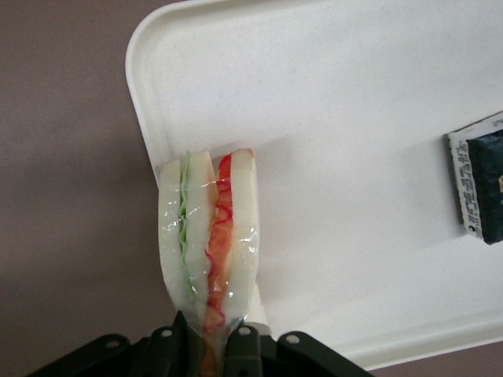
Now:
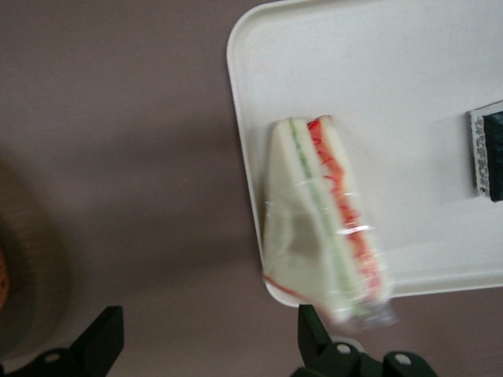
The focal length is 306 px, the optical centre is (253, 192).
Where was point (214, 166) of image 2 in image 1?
[130, 224]
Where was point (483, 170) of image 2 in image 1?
[472, 206]
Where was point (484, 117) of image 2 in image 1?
[468, 141]
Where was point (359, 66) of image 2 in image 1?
[308, 83]
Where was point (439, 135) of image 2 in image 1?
[415, 165]
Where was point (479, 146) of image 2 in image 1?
[463, 176]
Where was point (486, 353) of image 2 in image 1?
out of view
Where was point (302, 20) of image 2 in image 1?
[229, 26]
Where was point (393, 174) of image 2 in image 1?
[363, 217]
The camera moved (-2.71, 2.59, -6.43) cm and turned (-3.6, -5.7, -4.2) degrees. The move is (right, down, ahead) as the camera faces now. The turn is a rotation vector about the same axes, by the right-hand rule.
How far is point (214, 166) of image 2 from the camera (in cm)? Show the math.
Same point in image 1: (130, 224)
Lens distortion: small
With the camera's turn undone = (130, 224) rotated by (3.6, 5.7, 4.2) degrees = (163, 196)
Shift in x = 163 − 214 = -51 px
Pixels from centre = 163 − 253 = -90 px
Depth = (focal length × move right − pixels from centre × move ahead) ÷ shift = (306 × (-2.71) − (-90) × (-6.43)) ÷ (-51) = (-829.26 − 578.7) ÷ (-51) = -1407.96 ÷ (-51) = 27.6 cm
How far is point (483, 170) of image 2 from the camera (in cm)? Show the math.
Same point in image 1: (472, 206)
Lens distortion: small
With the camera's turn undone = (472, 206) rotated by (3.6, 5.7, 4.2) degrees = (520, 206)
Shift in x = 520 − 483 = 37 px
Pixels from centre = 520 − 253 = 267 px
Depth = (focal length × move right − pixels from centre × move ahead) ÷ shift = (306 × (-2.71) − 267 × (-6.43)) ÷ 37 = (-829.26 − (-1716.81)) ÷ 37 = 887.55 ÷ 37 = 24.0 cm
